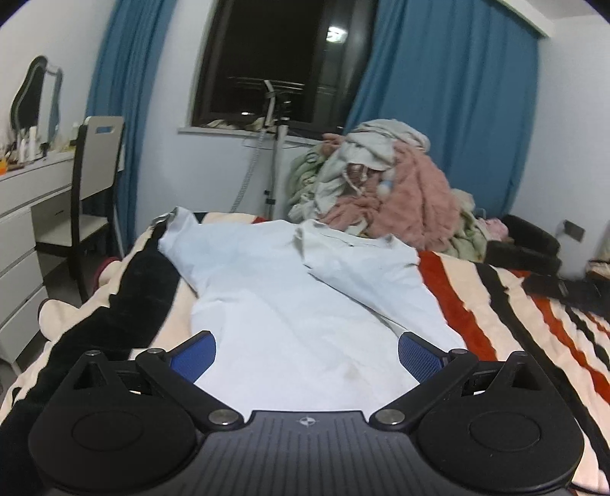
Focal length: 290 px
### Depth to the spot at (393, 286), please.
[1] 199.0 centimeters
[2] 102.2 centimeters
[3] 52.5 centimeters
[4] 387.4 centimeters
[3] 52.5 centimeters

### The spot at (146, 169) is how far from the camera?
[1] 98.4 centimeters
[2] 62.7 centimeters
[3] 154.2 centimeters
[3] 154.2 centimeters

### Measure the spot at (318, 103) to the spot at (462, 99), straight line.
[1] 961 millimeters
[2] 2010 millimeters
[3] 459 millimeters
[1] 961 millimeters

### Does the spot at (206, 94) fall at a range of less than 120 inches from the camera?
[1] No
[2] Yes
[2] Yes

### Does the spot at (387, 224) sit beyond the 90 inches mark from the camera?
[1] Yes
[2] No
[2] No

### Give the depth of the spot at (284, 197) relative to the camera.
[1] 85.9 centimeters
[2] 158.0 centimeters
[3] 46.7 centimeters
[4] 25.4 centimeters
[2] 158.0 centimeters

